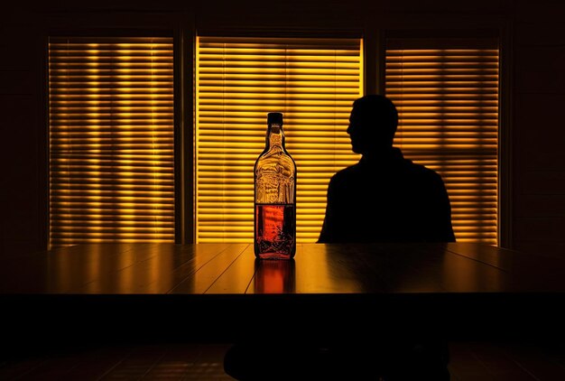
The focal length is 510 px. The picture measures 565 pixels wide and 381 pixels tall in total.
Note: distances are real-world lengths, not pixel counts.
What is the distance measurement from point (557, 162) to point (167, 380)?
2563mm

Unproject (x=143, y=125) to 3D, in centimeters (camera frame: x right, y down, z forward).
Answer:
(-85, -39, 311)

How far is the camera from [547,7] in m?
3.09

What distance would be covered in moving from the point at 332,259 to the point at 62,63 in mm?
2592

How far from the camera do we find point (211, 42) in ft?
10.1

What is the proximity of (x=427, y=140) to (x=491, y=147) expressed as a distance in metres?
0.40

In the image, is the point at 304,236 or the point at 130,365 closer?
the point at 130,365

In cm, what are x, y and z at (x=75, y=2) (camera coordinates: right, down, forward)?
(-124, -113, 305)

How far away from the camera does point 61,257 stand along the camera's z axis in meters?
1.23

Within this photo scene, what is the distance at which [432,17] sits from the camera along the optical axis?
10.1 feet

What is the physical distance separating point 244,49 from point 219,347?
5.79 feet

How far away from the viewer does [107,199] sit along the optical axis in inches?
123

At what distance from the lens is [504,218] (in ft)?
10.2

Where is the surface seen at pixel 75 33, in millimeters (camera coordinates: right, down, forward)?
(-1251, -946, 3072)

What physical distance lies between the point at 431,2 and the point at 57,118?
7.85ft

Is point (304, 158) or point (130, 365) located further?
point (304, 158)

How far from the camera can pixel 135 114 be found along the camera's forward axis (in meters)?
3.11

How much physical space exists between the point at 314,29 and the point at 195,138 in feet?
3.22

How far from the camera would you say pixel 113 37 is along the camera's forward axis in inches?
121

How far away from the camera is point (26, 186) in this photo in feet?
10.2
